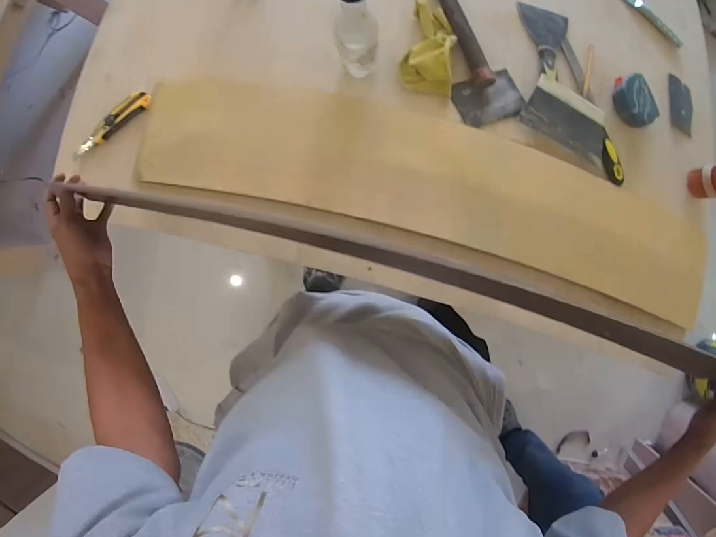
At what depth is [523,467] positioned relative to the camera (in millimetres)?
1014

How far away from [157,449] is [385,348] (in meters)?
0.252

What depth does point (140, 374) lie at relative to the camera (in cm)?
38.4

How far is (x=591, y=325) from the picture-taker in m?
0.478

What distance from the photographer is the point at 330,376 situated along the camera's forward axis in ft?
0.940

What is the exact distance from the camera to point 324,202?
548 mm

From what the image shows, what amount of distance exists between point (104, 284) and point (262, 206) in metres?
0.242

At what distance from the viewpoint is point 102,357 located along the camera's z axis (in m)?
0.363

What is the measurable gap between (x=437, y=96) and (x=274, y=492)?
0.553 meters

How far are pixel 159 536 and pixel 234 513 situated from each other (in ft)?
0.171

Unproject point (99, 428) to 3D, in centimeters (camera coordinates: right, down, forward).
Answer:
(-26.8, 16.0, 32.9)

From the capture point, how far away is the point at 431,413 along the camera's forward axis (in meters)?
0.322

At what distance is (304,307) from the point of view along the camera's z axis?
1.659ft

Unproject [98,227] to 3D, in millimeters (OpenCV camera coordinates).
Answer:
(-367, -73, 487)

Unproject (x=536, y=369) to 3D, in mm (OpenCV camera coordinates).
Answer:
(686, 355, 1375)

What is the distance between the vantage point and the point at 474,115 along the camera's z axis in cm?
55.3
